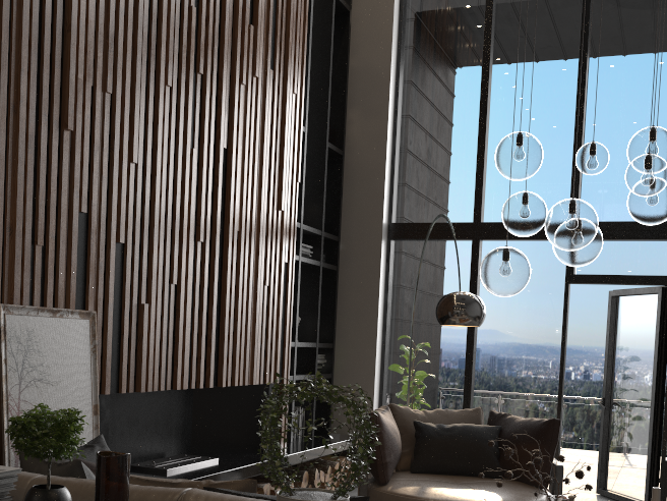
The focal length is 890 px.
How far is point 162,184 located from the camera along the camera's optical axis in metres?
5.36

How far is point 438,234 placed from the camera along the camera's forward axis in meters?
8.54

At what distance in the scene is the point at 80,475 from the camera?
10.8ft

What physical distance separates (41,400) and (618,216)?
5.63m

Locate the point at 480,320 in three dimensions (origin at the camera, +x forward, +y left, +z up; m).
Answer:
(5.66, -0.93, -0.44)

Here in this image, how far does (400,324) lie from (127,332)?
4.12 m

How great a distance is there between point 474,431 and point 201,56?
3.23m

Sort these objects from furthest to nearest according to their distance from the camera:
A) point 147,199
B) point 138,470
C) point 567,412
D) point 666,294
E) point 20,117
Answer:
point 567,412 → point 666,294 → point 138,470 → point 147,199 → point 20,117

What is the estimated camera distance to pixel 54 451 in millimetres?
2826

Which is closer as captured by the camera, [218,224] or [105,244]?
[105,244]

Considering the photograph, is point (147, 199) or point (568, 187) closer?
point (147, 199)

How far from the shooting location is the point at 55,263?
4435 millimetres

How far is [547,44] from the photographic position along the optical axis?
27.9ft

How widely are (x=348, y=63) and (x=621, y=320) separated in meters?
3.55

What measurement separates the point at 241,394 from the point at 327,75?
3196 millimetres

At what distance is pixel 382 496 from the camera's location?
19.1ft

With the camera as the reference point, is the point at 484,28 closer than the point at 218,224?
No

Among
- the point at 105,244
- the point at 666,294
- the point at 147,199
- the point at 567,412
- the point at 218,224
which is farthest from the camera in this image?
the point at 567,412

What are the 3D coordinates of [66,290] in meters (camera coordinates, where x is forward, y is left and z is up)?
(4.51, 1.36, -0.20)

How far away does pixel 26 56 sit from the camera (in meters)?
4.24

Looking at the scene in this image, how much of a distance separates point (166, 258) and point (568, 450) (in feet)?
27.9

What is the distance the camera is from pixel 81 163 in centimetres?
465

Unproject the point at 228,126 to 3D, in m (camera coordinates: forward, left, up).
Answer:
(6.20, 0.72, 0.83)
